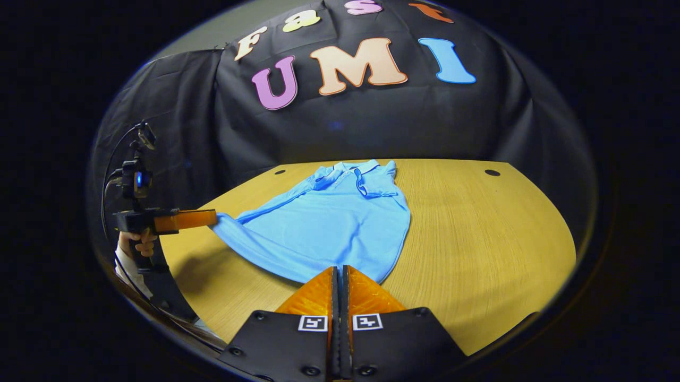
Input: Camera distance of point <432, 193>? (in cm) Number only.
Output: 34.5
Input: From the camera, how far is point <455, 245>? (in cm) Number only.
Output: 19.6
Input: Between point <373, 124> and point <325, 240>, which is further from where the shot was taken?
Output: point <373, 124>
Input: Give the depth of point <292, 313> relative to the camera. (in cm) Number only.
Output: 7.2
Input: quick q: point <360, 94> under 40 centimeters from the cam? Reply YES or NO.
Output: NO
Input: Along the viewing direction, how far away is point <262, 279>? (in cm) Number only.
Output: 19.9
